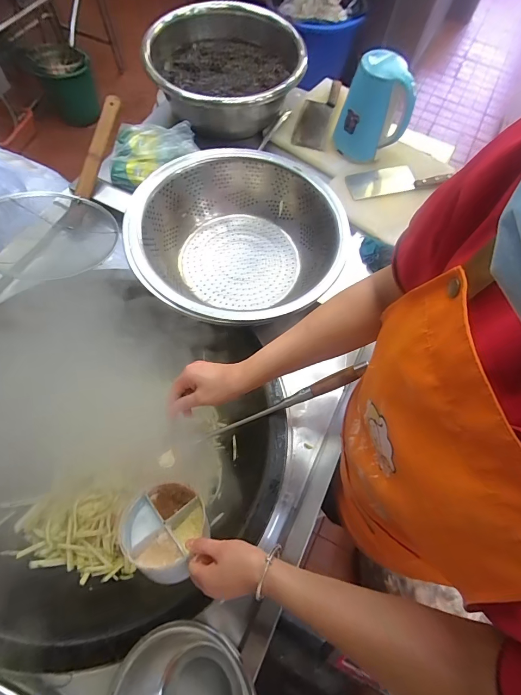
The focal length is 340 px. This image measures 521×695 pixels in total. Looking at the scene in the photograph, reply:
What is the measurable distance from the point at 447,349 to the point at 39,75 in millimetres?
2325

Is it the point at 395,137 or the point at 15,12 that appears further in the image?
the point at 15,12

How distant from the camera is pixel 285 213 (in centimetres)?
85.3

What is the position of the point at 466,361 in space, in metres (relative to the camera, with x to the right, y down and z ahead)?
(0.142, 0.010, 0.233)

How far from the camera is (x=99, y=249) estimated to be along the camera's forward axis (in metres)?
0.873

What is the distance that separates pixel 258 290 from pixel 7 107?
2123mm

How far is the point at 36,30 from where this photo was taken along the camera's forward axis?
1890 mm

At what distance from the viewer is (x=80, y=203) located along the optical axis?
0.895 meters

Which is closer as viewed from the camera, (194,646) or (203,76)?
(194,646)

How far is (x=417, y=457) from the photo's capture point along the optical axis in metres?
0.288

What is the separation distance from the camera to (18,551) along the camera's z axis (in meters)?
0.688

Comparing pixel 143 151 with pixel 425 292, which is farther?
pixel 143 151

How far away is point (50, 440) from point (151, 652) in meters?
0.476

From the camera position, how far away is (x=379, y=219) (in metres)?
0.944

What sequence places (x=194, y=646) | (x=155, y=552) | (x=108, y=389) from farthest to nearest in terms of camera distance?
(x=108, y=389)
(x=194, y=646)
(x=155, y=552)

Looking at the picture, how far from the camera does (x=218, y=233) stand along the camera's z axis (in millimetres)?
855

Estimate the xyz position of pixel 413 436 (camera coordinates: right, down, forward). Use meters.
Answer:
(0.133, 0.077, 0.292)

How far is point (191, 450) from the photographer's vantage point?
86.2 cm

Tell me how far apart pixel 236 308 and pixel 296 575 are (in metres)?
0.519

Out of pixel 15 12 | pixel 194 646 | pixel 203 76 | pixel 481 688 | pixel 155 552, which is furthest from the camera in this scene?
pixel 15 12

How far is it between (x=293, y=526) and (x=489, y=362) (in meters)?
0.562

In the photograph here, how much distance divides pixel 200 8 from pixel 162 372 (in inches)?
43.96

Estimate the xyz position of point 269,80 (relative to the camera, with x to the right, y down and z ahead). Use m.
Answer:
(0.028, -0.829, 1.045)
